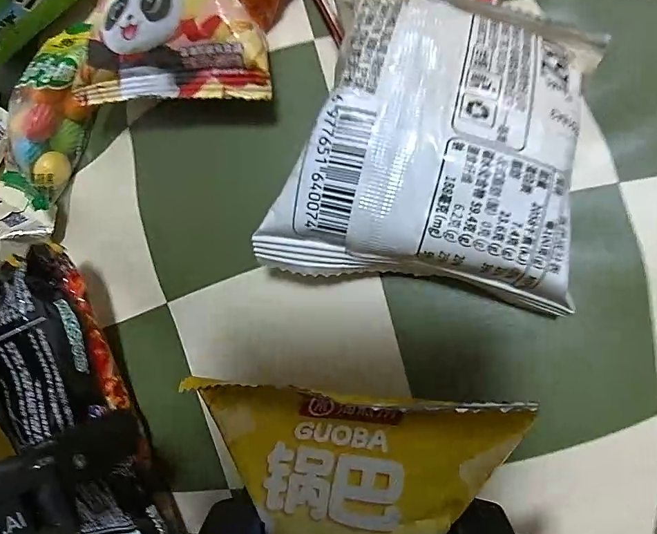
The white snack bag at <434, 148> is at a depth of 11.2 centimetres.
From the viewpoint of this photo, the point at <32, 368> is 11.4 centimetres away.
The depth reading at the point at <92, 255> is 15.1 centimetres.
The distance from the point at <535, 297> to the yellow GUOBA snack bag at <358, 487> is 7.2 centimetres.
